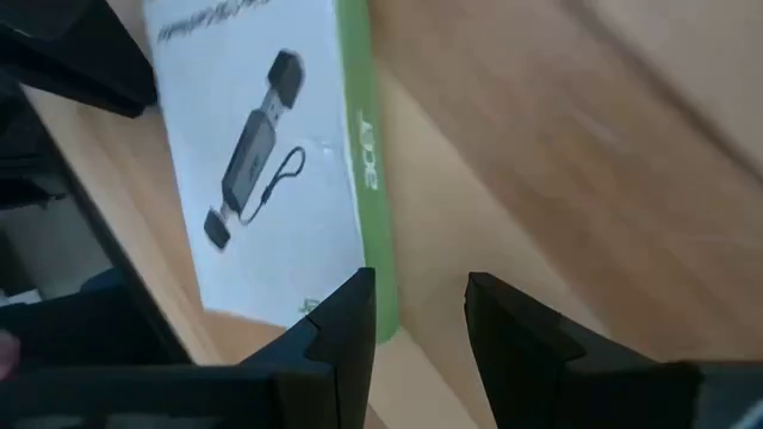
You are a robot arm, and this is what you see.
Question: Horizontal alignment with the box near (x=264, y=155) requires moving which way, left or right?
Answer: left

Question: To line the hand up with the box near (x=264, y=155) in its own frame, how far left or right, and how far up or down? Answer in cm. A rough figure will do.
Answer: 5 to the left; 3 up

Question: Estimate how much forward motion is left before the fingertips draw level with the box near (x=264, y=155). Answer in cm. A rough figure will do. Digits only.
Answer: 3

